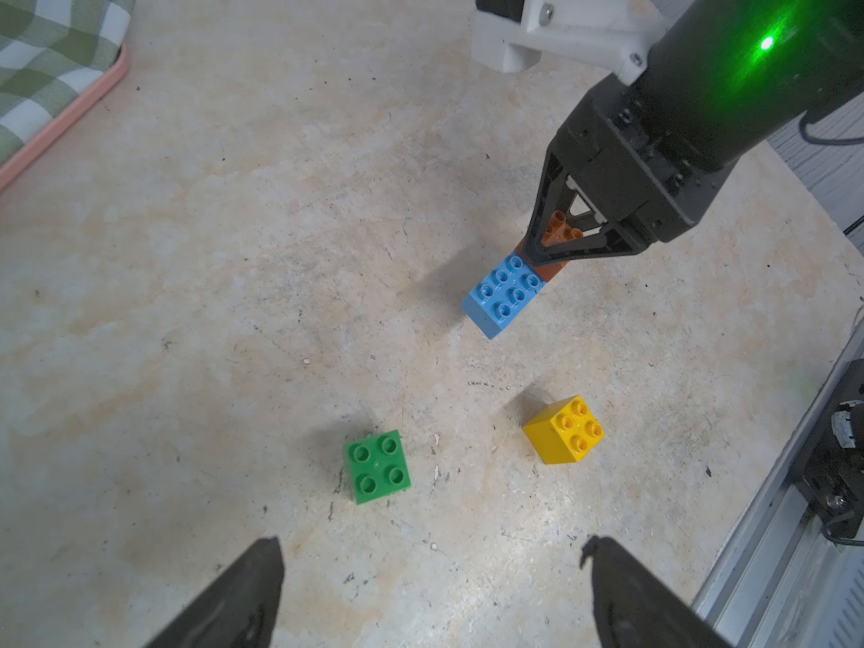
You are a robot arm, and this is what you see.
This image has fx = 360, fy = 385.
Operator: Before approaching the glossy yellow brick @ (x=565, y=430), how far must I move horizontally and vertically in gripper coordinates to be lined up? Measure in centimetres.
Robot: 9.3 centimetres to the right, 6.9 centimetres down
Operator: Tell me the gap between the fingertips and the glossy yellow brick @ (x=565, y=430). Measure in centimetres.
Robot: 17.2 centimetres
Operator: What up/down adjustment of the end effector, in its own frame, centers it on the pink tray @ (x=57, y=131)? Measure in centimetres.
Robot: 9.7 centimetres up
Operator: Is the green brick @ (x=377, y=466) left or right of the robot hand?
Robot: Left
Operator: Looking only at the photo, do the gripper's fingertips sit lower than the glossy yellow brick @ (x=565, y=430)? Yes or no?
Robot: Yes
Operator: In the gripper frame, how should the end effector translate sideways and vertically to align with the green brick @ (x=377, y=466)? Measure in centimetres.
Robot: 2.6 centimetres to the left, 6.1 centimetres down
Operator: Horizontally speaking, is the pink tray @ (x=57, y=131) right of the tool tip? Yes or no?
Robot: No
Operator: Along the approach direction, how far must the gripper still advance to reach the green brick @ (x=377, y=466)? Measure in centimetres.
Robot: 8.9 centimetres
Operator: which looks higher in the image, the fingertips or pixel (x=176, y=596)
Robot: The fingertips
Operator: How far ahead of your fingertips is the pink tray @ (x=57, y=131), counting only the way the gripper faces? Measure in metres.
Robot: 0.208 metres
